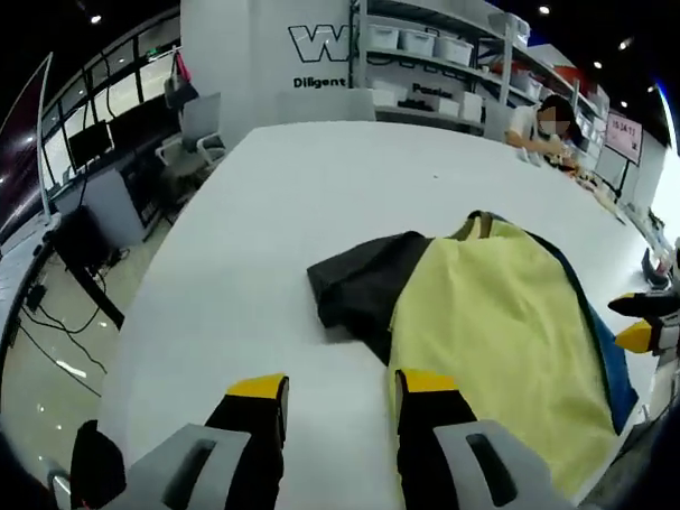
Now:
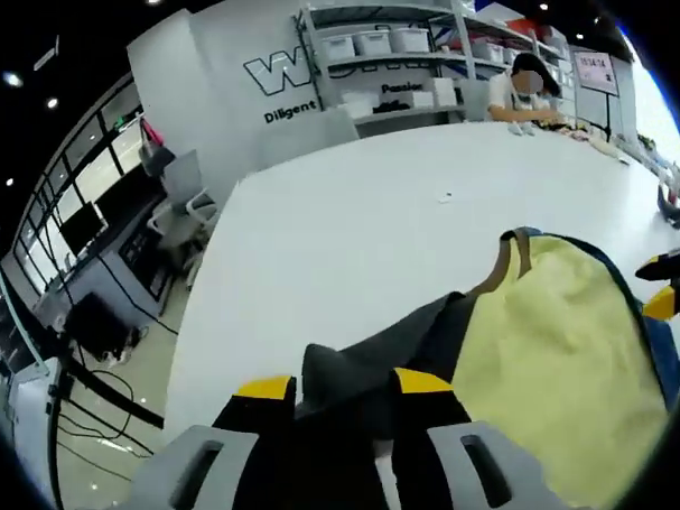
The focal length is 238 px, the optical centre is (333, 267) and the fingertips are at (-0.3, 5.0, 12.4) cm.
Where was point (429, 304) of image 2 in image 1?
[390, 236]
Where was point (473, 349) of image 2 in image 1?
[425, 272]
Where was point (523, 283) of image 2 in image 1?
[477, 243]
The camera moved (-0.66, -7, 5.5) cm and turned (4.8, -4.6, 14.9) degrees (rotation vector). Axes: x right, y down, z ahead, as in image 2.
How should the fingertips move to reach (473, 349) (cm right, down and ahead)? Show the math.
Match in image 1: (425, 272)
Lens distortion: too large to triangulate
Estimated depth ≈ 16.6 cm
Right of the camera ≈ 11.7 cm
Down from the camera ≈ 6.8 cm
Offset = (right, down, depth) − fingertips = (11.7, 6.8, 16.6) − (-0.3, 5.0, 12.4) = (12.0, 1.8, 4.2) cm
Between the fingers? no
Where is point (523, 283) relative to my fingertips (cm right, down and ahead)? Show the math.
Match in image 1: (477, 243)
Lens distortion: too large to triangulate
Estimated depth ≈ 18.0 cm
Right of the camera ≈ 18.9 cm
Down from the camera ≈ 1.5 cm
Offset = (right, down, depth) − fingertips = (18.9, 1.5, 18.0) − (-0.3, 5.0, 12.4) = (19.2, -3.5, 5.6) cm
Between the fingers? no
